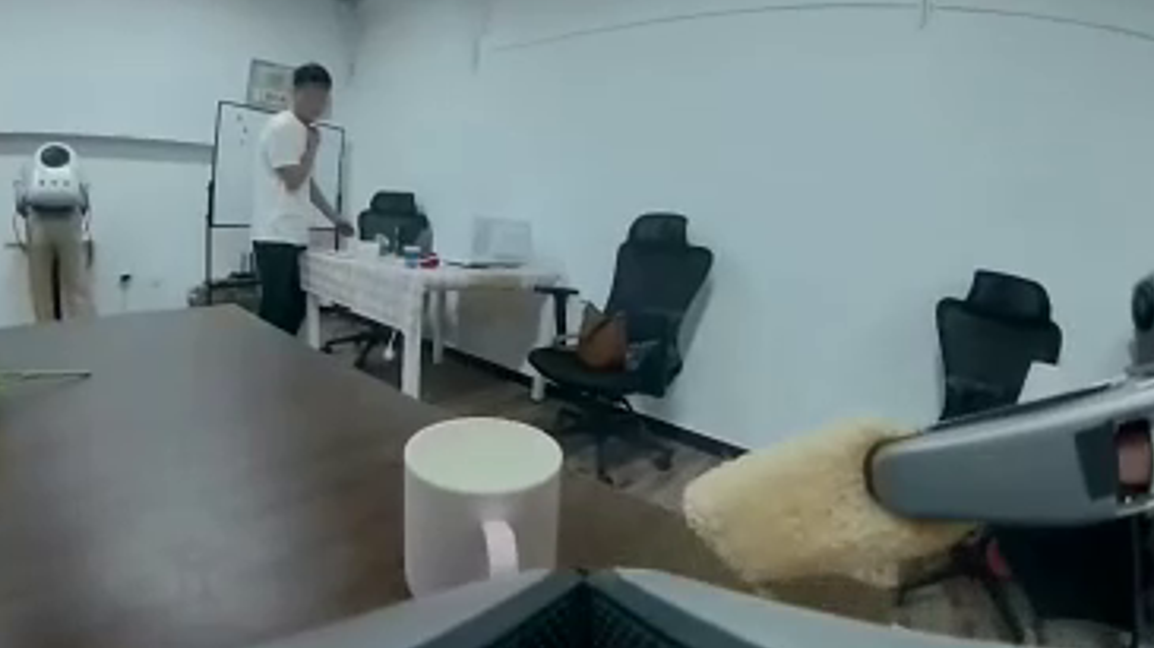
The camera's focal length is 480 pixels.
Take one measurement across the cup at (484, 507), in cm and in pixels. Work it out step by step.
True size ~ 8.0 cm
Opposite edges: (403, 507), (558, 507)
Size in the image = 558 - 403 = 155 px
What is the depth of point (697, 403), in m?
2.292
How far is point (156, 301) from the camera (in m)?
2.958
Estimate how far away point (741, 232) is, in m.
2.090
